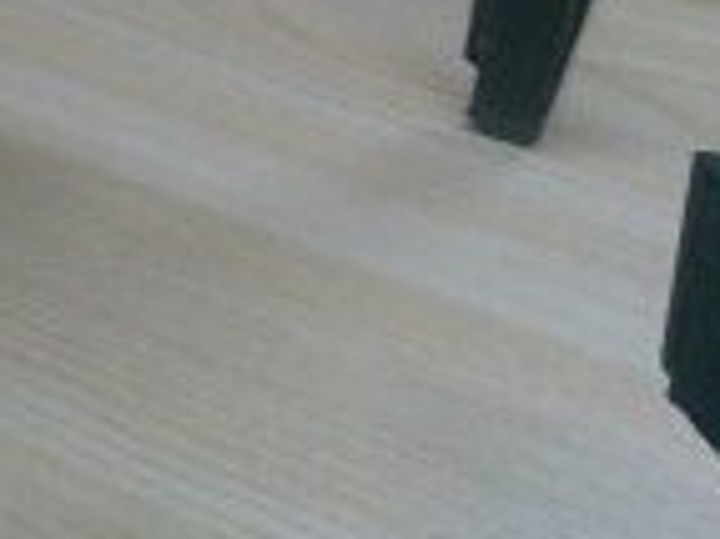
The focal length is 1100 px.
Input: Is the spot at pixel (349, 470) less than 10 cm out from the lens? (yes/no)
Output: Yes.
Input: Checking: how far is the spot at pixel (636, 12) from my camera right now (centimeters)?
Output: It's about 11.8 cm away.
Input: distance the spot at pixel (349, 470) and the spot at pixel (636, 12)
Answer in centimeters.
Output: That's roughly 6.6 cm.
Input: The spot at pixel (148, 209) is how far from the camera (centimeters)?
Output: The camera is 8.9 cm from the spot at pixel (148, 209).
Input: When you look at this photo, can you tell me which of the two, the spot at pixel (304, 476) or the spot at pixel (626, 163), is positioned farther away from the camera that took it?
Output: The spot at pixel (626, 163).
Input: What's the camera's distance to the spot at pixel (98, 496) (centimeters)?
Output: 7.0 cm or so.
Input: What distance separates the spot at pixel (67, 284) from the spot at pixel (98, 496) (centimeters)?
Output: approx 1.9 cm
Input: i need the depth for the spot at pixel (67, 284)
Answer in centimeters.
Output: Estimated at 8.2 cm.
